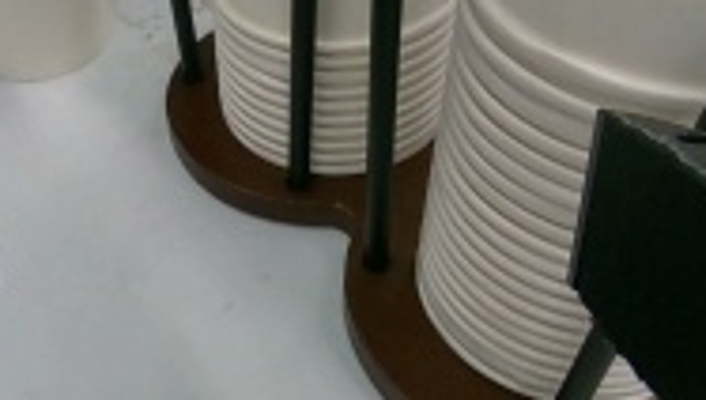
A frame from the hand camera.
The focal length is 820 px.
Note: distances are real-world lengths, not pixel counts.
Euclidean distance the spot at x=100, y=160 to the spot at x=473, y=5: 15.9 centimetres
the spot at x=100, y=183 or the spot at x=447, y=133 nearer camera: the spot at x=447, y=133
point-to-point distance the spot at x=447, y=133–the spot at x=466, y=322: 4.8 centimetres
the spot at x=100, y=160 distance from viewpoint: 27.3 centimetres
